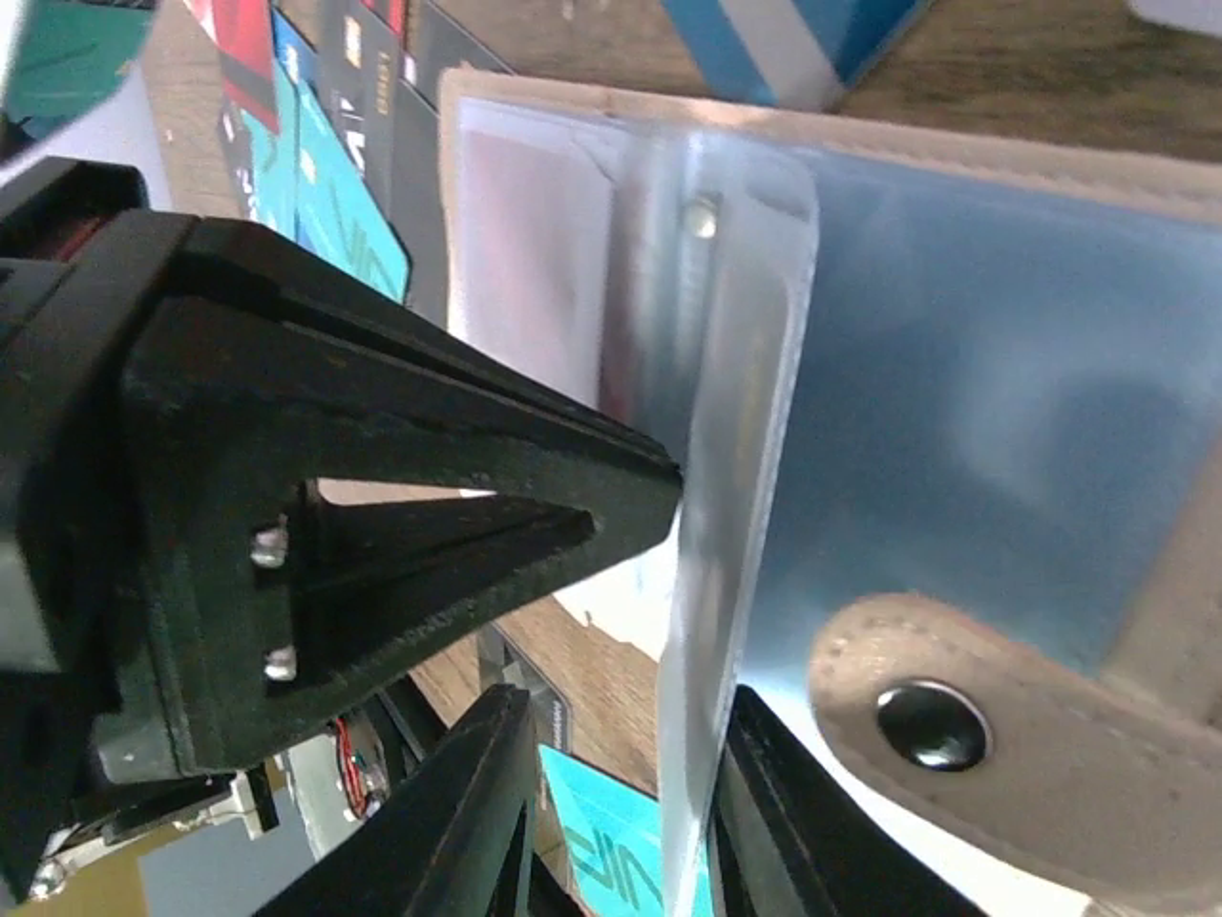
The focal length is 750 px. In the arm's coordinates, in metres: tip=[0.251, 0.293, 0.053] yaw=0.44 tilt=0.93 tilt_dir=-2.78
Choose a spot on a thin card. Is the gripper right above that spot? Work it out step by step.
Thin card: at (447, 46)
Going straight down, the gripper lands at: (799, 634)
Gap right in the image ~ -0.110 m
Gap up in the image ~ 0.092 m
Image right, in the arm's axes = (cos(yaw), sin(yaw)) = (cos(0.44), sin(0.44)) = (0.905, 0.426)
Image up, in the arm's axes = (-sin(yaw), cos(yaw)) = (-0.426, 0.905)
Move = gap right * image right + gap up * image up = -0.110 * (0.905, 0.426) + 0.092 * (-0.426, 0.905) = (-0.139, 0.036) m
New position = tip + move = (0.251, 0.293) + (-0.139, 0.036) = (0.112, 0.329) m
Length of the move = sqrt((-0.139)**2 + 0.036**2) = 0.144 m
Lined up (within 0.02 m)? 0.144 >= 0.02, so no
